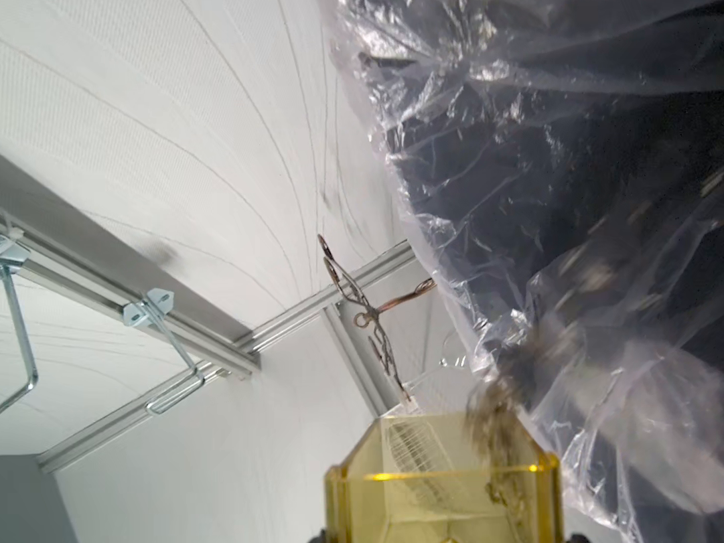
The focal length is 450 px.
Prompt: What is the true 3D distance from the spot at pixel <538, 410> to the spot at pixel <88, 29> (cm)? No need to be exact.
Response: 40 centimeters.

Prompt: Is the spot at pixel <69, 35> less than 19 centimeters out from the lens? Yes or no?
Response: No.

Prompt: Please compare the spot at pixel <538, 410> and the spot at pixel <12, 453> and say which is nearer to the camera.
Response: The spot at pixel <538, 410>.

